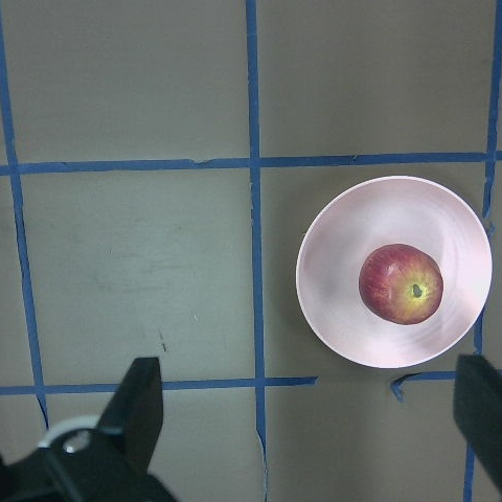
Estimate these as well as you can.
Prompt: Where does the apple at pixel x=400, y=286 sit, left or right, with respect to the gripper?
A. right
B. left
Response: A

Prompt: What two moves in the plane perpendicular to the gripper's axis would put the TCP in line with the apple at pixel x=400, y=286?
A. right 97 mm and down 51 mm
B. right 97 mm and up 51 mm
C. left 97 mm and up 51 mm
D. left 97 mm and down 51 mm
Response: A

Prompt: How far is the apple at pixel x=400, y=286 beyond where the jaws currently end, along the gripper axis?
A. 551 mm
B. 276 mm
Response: B

